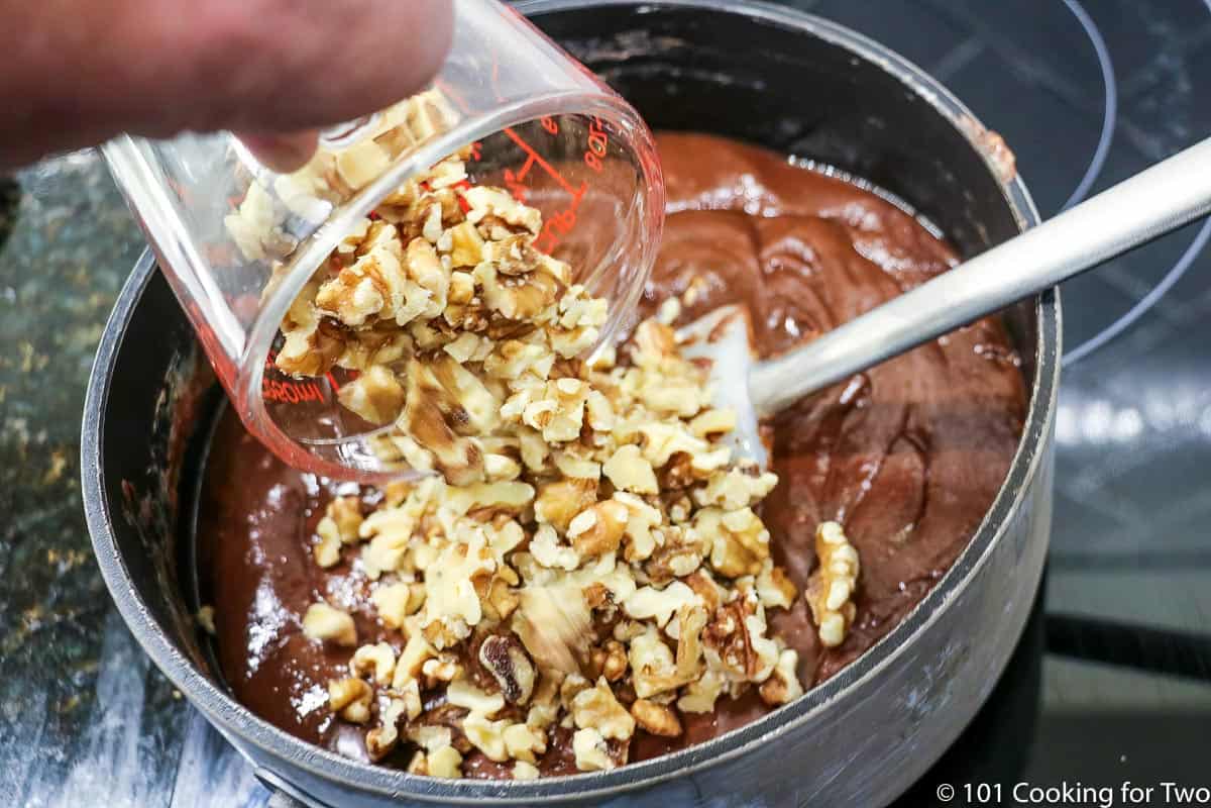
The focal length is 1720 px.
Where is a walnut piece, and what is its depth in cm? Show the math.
Location: (834, 584)
Edge pixels: (832, 647), (835, 522)
Span in the image = √((835 − 832)² + (647 − 522)²) = 125 px
Actual span ≈ 2.5 cm
Depth = focal length × actual span / span in the image = 1720 × 2.5 / 125 = 34.4 cm
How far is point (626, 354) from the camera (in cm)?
39.2
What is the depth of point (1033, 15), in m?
0.434
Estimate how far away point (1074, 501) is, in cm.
38.1
